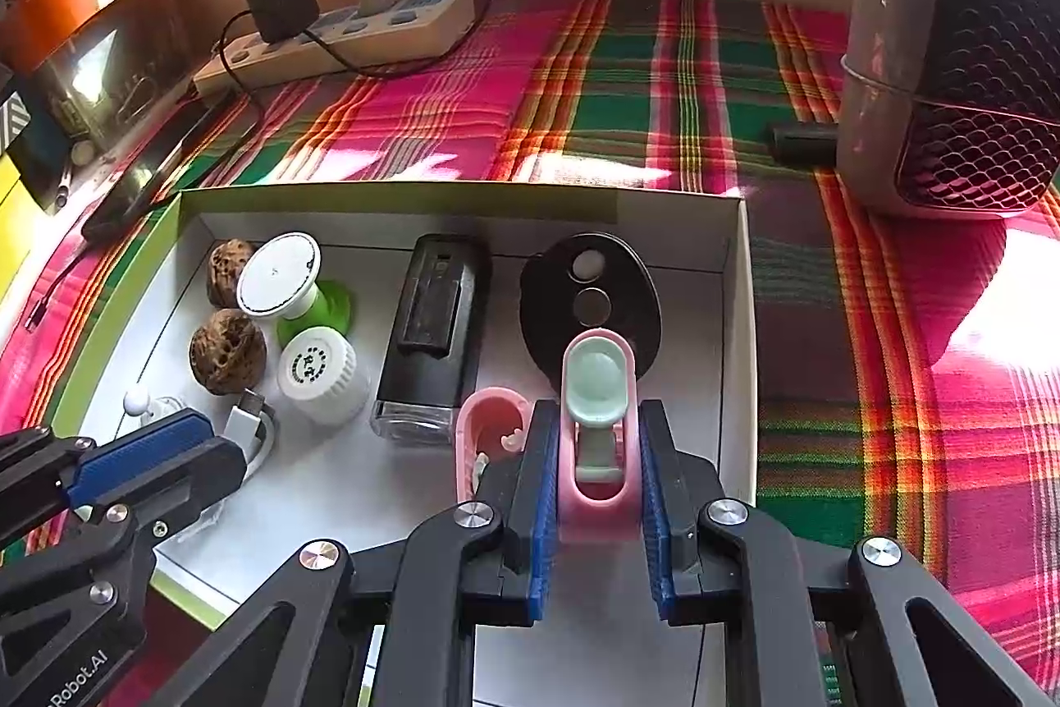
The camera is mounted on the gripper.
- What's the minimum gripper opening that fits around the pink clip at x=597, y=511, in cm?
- Approximately 1.7 centimetres.
